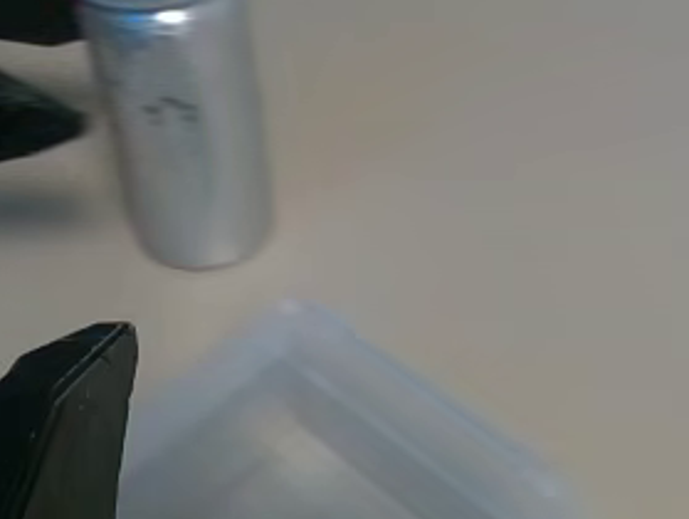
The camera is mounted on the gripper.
Find the distance between the surface at (660, 421) and the camera.
(1) 0.29 meters (2) 0.52 meters (3) 0.92 meters
(1) 0.29 meters

More than 0.16 meters between the camera and the surface at (668, 406)?
(1) Yes (2) No
(1) Yes

Distance, the surface at (396, 211) to the surface at (668, 406)?
(1) 0.08 meters (2) 0.13 meters (3) 0.21 meters
(2) 0.13 meters

